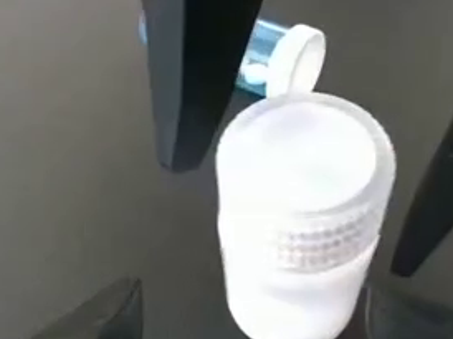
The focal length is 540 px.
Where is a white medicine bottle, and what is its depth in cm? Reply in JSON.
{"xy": [303, 219], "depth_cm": 8.6}
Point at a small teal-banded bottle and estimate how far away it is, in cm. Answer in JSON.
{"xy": [278, 57], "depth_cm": 16.6}
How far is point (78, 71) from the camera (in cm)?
20.2
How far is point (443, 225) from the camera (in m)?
0.085
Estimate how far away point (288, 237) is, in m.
0.089
